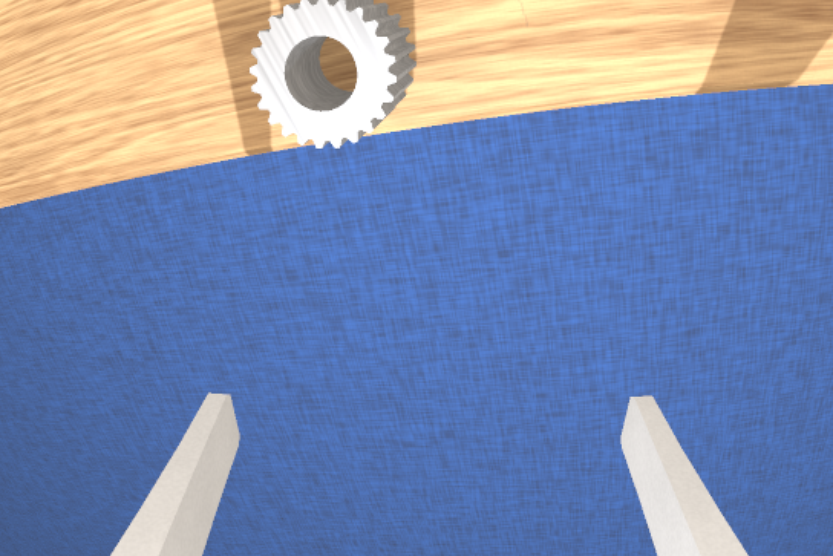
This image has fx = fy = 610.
Prompt: From the wrist camera view, how far is pixel x=270, y=127 from the fingertips?
Response: 8.2 centimeters.

Prompt: Tell me whether the gear at pixel x=305, y=80 is above or below the gripper axis in the wrist view, and how far.
Response: Up by 6.8 centimeters.

Prompt: Need the left-right offset of the gear at pixel x=305, y=80 wrt the fingertips.
Response: Left by 2.7 centimeters.

